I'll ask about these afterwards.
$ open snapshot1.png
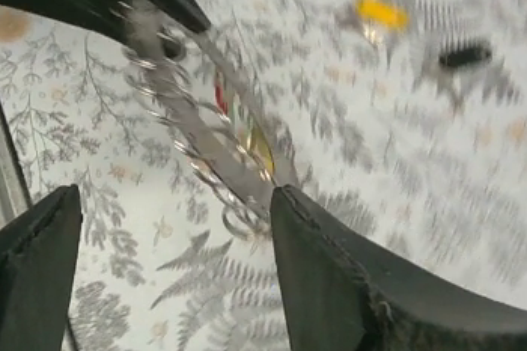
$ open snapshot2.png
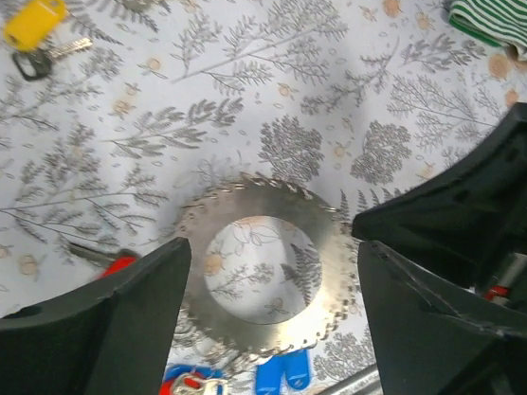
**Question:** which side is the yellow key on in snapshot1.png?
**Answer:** Right.

